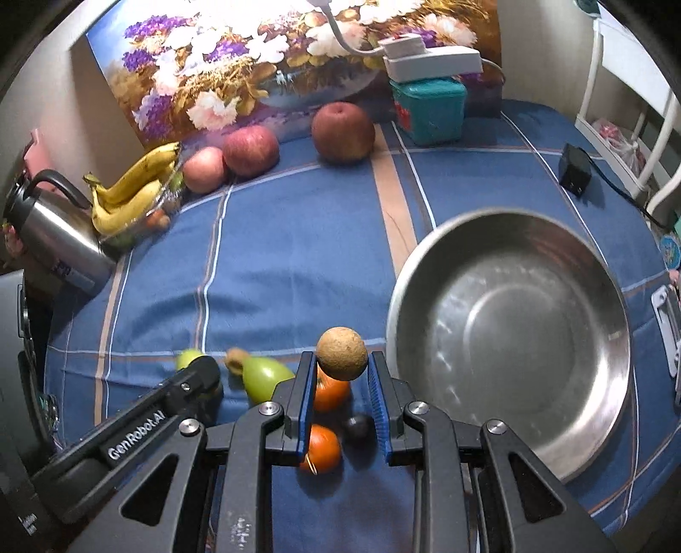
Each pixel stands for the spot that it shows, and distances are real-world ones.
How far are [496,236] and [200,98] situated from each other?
1.350 ft

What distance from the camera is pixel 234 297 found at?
241 mm

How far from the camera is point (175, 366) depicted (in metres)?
0.23

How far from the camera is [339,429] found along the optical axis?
176 mm

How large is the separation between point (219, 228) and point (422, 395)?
279mm

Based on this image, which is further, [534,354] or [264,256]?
[264,256]

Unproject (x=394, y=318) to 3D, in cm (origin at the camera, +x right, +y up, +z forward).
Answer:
(3.7, -1.8, 17.0)

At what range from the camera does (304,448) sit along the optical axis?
2.58 inches

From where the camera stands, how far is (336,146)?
0.26 m

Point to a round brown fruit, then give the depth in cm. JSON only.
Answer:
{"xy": [341, 353], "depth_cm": 11.1}

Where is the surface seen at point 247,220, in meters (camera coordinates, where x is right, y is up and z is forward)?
(-0.105, 0.082, 0.280)

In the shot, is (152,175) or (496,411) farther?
(152,175)

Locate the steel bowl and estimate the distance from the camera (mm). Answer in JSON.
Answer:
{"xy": [521, 397], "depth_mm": 154}

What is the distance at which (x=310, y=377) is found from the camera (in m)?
0.09

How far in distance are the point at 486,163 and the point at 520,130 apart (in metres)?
0.14

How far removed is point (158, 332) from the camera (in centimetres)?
24.9

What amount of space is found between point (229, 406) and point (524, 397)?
0.24 m

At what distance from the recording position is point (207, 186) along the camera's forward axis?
1.022ft

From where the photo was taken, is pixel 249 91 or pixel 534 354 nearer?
pixel 534 354
